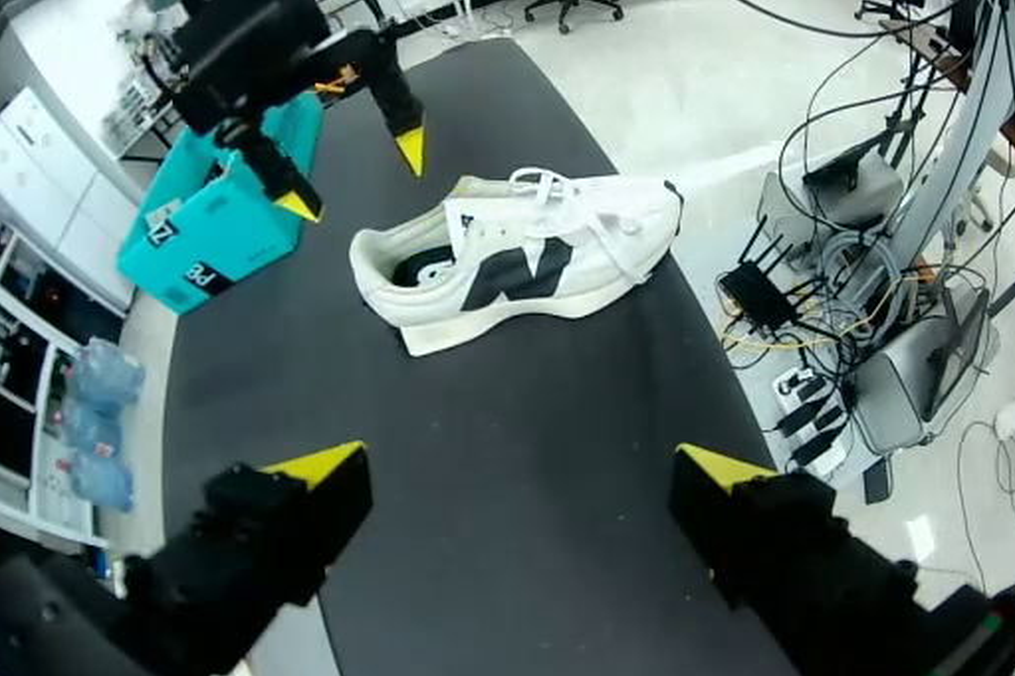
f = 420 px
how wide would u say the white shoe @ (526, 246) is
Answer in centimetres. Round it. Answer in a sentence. Edge to edge, the white shoe @ (526, 246) spans 12 cm.
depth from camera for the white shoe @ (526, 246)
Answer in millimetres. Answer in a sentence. The distance from the camera to the white shoe @ (526, 246) is 320 mm.
